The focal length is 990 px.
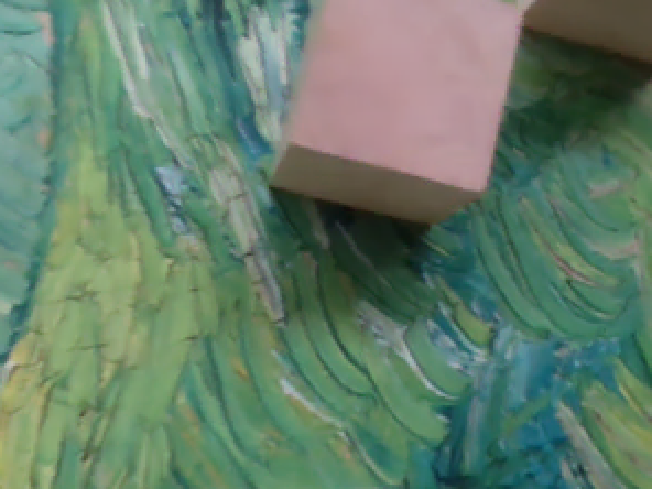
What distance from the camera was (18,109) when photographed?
323 millimetres

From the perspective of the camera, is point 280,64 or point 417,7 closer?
point 417,7

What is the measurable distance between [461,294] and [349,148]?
0.086 metres

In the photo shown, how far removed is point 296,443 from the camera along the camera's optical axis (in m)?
0.322

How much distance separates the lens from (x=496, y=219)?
34.6 centimetres

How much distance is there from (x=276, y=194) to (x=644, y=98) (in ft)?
0.462

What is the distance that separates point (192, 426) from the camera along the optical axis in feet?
1.041

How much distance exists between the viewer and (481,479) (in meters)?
0.331

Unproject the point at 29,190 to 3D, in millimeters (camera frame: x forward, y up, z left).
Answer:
(319, 17, 94)

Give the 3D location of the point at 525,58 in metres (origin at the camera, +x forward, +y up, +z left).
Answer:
(0.356, 0.067, -0.072)

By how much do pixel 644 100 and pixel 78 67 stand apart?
0.657 ft

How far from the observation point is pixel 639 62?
364mm

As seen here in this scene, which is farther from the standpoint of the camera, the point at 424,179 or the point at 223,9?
the point at 223,9

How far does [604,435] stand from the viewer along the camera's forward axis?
34.1 centimetres

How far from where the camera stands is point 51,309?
0.315 m

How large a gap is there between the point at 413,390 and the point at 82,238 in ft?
0.390

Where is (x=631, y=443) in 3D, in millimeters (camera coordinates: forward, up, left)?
(342, -69, -105)

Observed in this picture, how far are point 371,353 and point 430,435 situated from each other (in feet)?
0.110

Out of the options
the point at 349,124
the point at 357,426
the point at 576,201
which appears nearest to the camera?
the point at 349,124

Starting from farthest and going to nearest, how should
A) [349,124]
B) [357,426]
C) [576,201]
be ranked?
[576,201] → [357,426] → [349,124]

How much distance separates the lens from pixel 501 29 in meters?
0.290

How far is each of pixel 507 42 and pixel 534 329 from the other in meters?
0.104

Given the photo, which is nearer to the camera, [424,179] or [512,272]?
[424,179]
